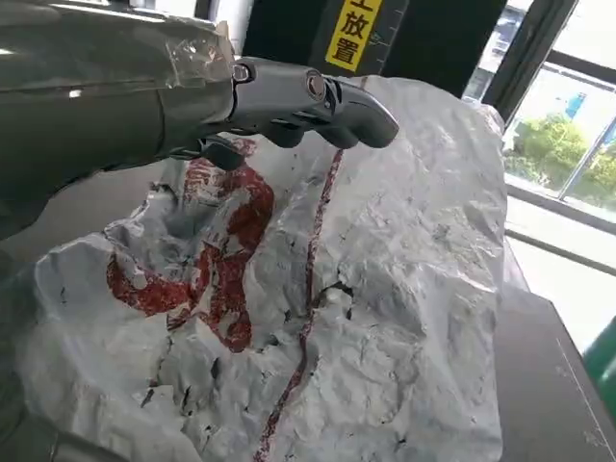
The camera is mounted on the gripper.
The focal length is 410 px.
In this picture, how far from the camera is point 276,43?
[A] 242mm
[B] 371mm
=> A
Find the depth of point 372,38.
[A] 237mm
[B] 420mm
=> A
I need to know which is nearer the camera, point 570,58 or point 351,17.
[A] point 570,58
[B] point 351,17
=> B
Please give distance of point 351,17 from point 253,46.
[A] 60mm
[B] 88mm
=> A
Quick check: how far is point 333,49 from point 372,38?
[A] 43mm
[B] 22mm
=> B
